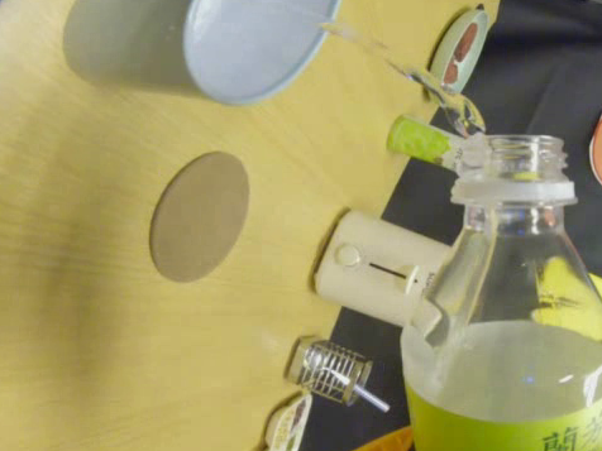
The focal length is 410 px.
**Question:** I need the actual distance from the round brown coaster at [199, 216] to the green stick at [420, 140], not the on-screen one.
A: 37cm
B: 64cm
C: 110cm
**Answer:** A

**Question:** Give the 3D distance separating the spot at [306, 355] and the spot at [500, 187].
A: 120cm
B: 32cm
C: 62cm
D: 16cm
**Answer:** C

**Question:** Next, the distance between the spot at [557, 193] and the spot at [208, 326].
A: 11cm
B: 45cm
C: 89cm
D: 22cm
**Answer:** B

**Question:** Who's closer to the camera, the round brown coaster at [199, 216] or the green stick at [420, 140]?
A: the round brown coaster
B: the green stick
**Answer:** A

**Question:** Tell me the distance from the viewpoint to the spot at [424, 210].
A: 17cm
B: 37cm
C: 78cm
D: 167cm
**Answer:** C

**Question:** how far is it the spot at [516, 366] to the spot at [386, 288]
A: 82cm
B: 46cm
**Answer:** B

